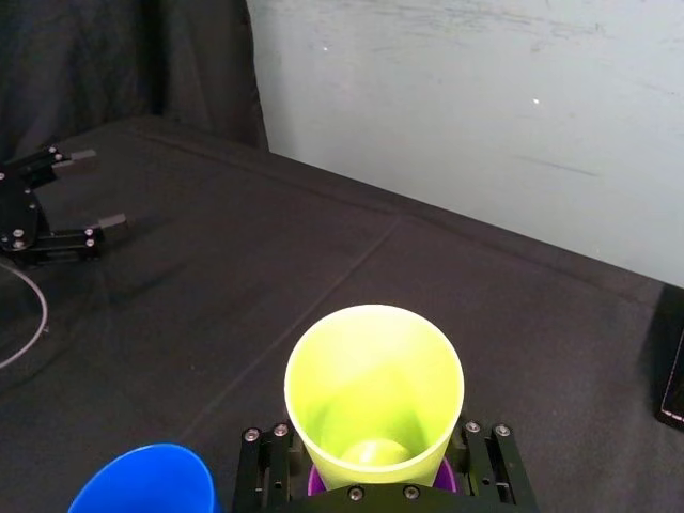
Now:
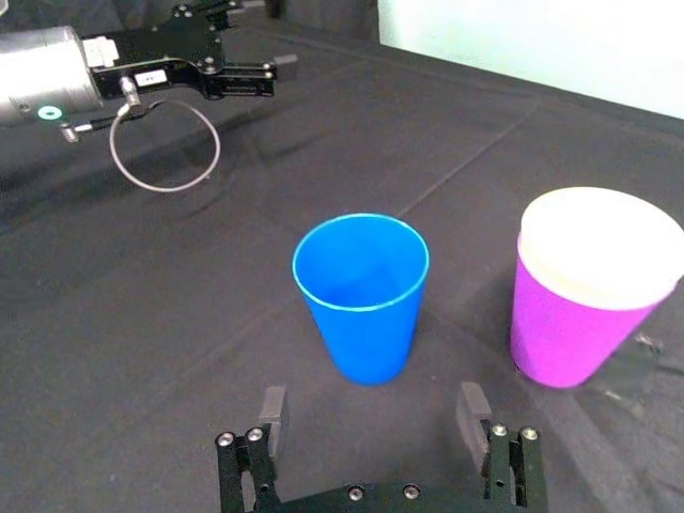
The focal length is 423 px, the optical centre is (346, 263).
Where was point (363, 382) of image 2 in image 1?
out of view
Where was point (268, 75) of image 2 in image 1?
[90, 243]
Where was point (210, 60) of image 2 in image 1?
[18, 233]
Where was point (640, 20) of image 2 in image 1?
[492, 124]
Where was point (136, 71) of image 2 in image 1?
out of view
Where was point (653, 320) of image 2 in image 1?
hidden
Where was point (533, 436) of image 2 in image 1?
on the gripper
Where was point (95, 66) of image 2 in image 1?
out of view
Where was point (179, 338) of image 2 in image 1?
out of view
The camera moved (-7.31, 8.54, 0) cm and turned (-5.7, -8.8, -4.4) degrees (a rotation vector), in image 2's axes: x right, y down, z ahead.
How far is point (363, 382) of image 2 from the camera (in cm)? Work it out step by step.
Match in image 1: out of view, so can't triangulate
Estimated depth ≈ 23.9 cm
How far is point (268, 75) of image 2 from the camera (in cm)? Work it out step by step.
Match in image 1: (90, 243)
Lens distortion: small
Corrected for the turn = (90, 243) rotated by (5.7, 8.8, 4.4) degrees = (173, 188)
Parallax in y = 188 - 75 = 113 px
Pixels from centre = 188 - 263 = -75 px
Depth = (focal length × move down - pixels from centre × move ahead) / parallax = (423 × 8.54 - (-75) × 0) / 113 = (3612.42 - 0) / 113 = 3612.42 / 113 = 32.0 cm
